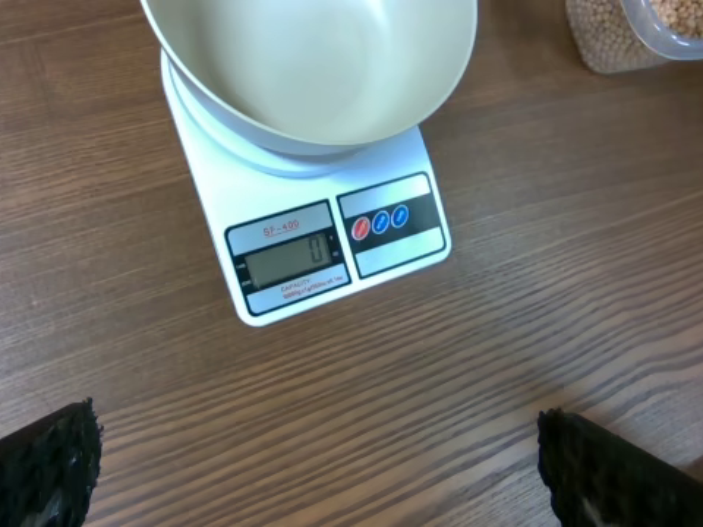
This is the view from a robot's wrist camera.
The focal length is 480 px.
Q: would 10 centimeters of forward travel leave the gripper short of the scale near (337, 251)
(yes/no)
A: yes
Q: How far to the left or right of where the gripper is pointing is the scale near (337, 251)?
A: Roughly 0.4 centimeters to the right for the scale near (337, 251).
